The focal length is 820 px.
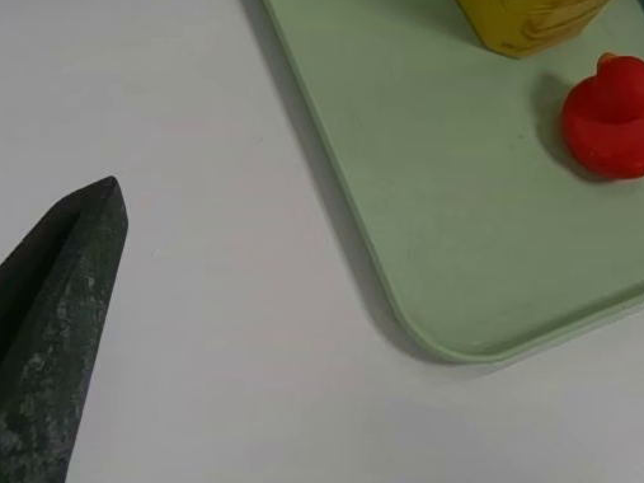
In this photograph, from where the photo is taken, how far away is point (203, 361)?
304mm

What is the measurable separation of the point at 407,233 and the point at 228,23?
119 millimetres

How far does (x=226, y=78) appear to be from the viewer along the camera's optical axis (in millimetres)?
344

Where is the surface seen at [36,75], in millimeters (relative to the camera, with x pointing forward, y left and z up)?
(329, 113, 66)

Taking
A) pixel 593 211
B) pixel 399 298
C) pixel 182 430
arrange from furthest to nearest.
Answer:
pixel 593 211
pixel 399 298
pixel 182 430

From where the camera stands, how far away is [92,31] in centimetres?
34.0

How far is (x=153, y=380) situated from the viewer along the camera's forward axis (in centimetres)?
29.9

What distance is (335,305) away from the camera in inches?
12.61

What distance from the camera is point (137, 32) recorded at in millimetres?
343

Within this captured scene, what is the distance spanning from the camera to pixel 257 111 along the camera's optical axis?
0.341 metres

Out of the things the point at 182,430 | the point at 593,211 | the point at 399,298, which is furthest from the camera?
the point at 593,211

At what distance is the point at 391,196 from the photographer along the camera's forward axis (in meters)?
0.338

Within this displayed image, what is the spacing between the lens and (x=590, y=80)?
1.129 ft

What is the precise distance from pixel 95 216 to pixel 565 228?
0.888 ft

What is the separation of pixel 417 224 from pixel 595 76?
9.9 cm

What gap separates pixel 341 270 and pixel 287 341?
0.118 ft

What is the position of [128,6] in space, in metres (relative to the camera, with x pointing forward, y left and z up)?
(0.346, 0.080, 0.098)

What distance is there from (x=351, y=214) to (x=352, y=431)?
87 mm

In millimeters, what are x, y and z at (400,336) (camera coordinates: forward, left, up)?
(321, -31, -37)

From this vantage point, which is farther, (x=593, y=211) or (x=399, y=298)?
(x=593, y=211)

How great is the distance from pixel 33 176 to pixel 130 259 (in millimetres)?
49

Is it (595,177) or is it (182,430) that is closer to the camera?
(182,430)
